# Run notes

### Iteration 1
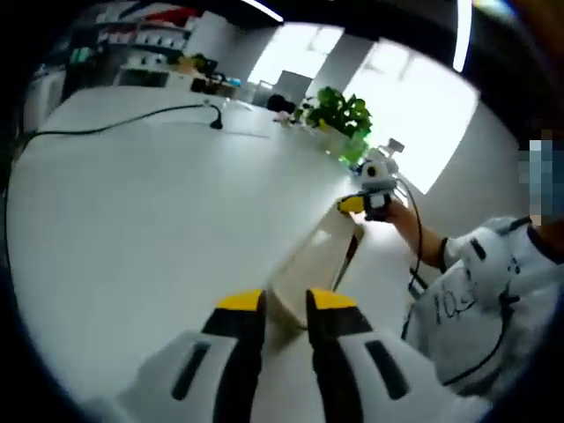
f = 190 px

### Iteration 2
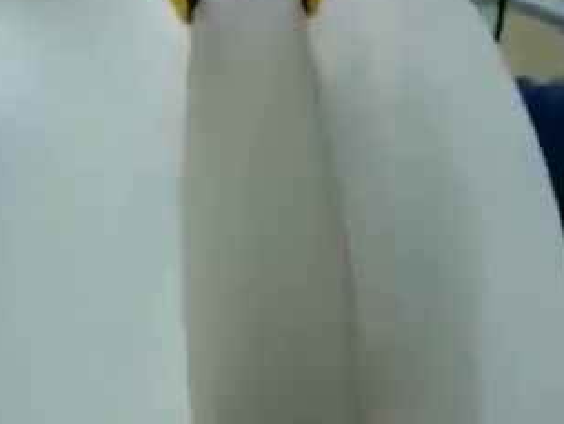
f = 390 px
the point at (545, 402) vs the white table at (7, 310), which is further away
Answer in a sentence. Ranking the point at (545, 402) and the white table at (7, 310) by depth, the farther comes out as the white table at (7, 310).
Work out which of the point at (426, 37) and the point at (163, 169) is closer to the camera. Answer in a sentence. Between the point at (426, 37) and the point at (163, 169), the one more in the foreground is the point at (163, 169).
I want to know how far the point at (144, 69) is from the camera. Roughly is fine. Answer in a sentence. The point at (144, 69) appears at a camera distance of 21 cm.
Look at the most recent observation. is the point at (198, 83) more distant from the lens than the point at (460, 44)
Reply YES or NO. NO
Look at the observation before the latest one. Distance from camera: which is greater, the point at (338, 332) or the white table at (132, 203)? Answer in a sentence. Of the point at (338, 332) and the white table at (132, 203), the one with the larger depth is the white table at (132, 203).
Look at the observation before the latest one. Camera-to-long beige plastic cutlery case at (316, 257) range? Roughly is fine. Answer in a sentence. The depth of the long beige plastic cutlery case at (316, 257) is 20 cm.
